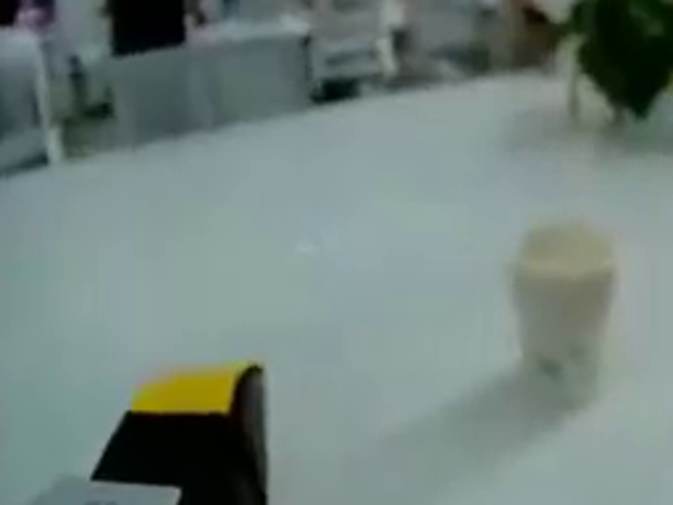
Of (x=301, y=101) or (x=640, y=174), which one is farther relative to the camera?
(x=301, y=101)

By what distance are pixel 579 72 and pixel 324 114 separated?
514mm

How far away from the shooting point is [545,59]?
1.46m

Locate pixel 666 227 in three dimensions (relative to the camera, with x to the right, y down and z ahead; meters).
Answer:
(0.357, -0.019, 0.536)

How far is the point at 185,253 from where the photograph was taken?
2.063ft

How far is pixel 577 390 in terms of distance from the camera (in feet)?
1.15

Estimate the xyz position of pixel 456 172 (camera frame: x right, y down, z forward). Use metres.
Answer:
(0.167, -0.112, 0.761)

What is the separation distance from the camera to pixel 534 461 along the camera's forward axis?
0.31 metres

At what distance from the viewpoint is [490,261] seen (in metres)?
0.54

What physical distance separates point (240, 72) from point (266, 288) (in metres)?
0.71

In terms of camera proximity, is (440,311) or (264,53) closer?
(440,311)

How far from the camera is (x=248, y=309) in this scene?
0.52 m

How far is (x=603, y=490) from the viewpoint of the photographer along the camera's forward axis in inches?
11.01

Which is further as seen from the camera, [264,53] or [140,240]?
[264,53]

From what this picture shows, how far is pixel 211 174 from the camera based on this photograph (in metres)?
0.85

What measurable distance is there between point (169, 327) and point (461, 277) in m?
0.28

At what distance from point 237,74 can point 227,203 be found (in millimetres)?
482

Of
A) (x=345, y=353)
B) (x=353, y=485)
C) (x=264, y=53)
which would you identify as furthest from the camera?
(x=264, y=53)

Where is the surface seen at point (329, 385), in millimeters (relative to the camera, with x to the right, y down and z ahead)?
(-10, 97, 411)

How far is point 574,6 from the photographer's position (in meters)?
0.80

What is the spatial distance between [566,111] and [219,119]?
706mm

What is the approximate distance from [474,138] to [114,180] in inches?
24.28

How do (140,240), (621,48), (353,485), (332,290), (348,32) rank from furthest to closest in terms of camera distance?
(348,32) > (621,48) > (140,240) > (332,290) > (353,485)
